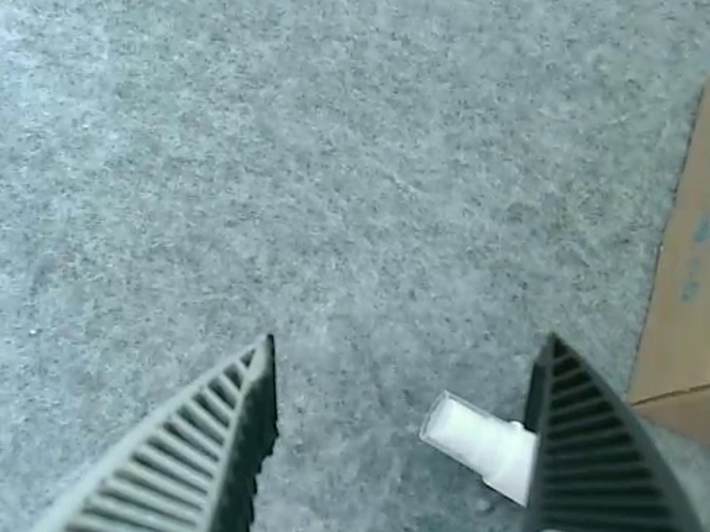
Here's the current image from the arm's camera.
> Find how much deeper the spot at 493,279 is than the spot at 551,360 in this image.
about 10.6 cm
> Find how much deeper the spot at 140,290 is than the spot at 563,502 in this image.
about 12.6 cm
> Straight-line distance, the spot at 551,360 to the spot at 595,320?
about 11.8 cm
